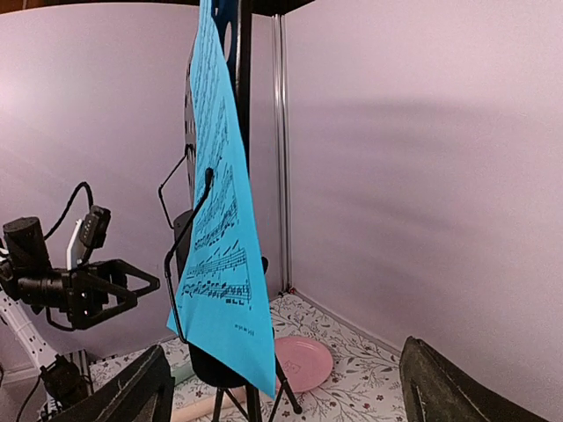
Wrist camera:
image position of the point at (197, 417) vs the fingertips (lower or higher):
lower
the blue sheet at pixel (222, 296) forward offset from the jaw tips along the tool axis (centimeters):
6
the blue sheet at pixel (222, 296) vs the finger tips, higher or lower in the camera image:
higher
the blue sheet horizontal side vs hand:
left
